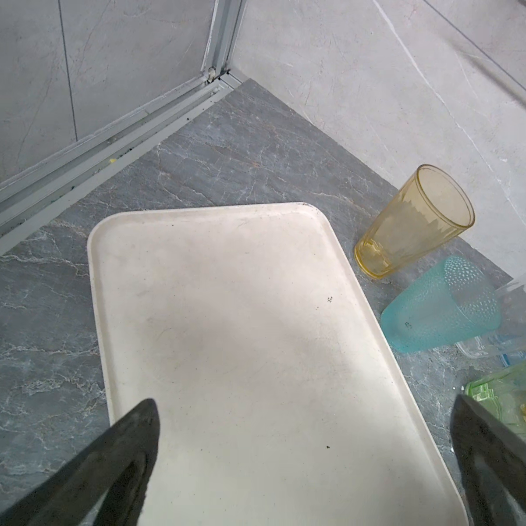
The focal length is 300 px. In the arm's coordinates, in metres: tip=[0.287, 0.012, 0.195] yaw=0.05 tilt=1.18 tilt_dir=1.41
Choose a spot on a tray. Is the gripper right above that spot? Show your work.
Tray: pixel (238, 329)
Where the gripper would land: (198, 463)
Error right in the picture ≈ 0.015 m
Error up in the picture ≈ 0.102 m
Picture right, in the arm's axes = (cos(yaw), sin(yaw)) = (cos(0.05), sin(0.05)) = (0.999, 0.050)
Picture up, in the arm's axes = (-sin(yaw), cos(yaw)) = (-0.050, 0.999)
Move = error right × picture right + error up × picture up = 0.015 × (0.999, 0.050) + 0.102 × (-0.050, 0.999) = (0.010, 0.103) m
Target = tip + move = (0.287, 0.012) + (0.010, 0.103) = (0.297, 0.115) m
Distance to move = √(0.010² + 0.103²) = 0.103 m
Lined up (within 0.02 m)? 0.103 ≥ 0.02, so no
